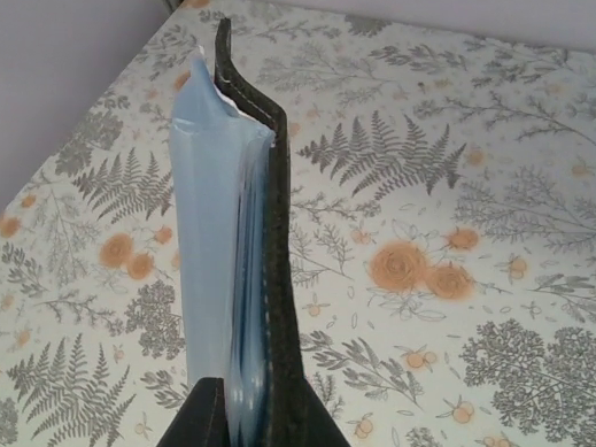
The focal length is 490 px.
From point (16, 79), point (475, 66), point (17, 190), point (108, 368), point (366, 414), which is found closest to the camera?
point (366, 414)

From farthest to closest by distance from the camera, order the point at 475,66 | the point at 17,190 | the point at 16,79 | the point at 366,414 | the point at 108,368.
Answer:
the point at 17,190 → the point at 16,79 → the point at 475,66 → the point at 108,368 → the point at 366,414

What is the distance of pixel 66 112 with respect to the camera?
0.66 meters

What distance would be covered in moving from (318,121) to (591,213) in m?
0.26

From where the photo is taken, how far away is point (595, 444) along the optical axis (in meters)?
0.32

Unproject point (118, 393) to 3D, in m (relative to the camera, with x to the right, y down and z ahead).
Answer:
(-0.161, 0.152, 0.425)

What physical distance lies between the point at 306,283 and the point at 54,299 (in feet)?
0.90

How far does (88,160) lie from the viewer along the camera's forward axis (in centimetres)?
59.3

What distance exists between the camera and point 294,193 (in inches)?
18.97

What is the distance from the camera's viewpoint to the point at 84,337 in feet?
1.52

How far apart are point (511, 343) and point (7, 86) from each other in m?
0.61

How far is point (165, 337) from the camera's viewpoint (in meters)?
0.44

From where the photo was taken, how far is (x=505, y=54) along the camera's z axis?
495 mm

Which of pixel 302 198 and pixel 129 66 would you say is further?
pixel 129 66

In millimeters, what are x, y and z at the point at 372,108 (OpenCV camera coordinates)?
(74, -116, 508)

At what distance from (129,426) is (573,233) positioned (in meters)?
0.39

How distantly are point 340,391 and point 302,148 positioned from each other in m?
0.24

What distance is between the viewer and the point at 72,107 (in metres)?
0.66

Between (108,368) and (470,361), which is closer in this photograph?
(470,361)

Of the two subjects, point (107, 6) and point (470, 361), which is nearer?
point (470, 361)

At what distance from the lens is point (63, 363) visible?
0.46m

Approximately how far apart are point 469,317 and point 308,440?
0.34 meters

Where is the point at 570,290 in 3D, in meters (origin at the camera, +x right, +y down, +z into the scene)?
(0.194, 0.048, 0.372)
